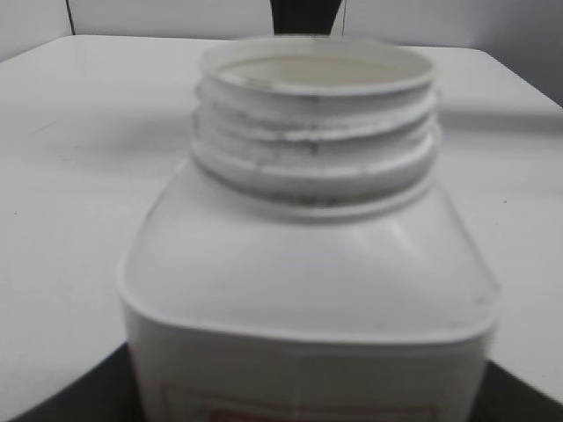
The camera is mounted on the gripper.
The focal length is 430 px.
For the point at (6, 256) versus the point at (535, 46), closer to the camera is the point at (6, 256).
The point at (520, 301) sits 200 millimeters from the camera.
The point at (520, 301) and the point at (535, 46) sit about 491 millimeters from each other.
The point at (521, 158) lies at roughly 325 millimeters from the camera.
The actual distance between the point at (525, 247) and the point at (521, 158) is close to 117 millimeters.
